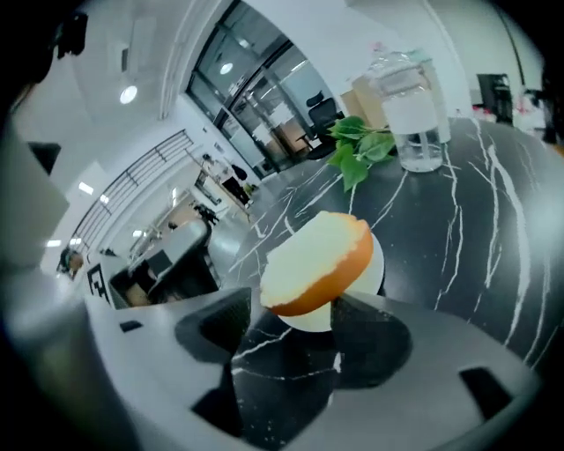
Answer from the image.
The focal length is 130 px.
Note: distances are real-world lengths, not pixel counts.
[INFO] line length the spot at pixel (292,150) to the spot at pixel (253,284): 13 ft.
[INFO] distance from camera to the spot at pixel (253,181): 14 ft.
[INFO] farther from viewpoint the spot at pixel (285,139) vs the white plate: The spot at pixel (285,139).
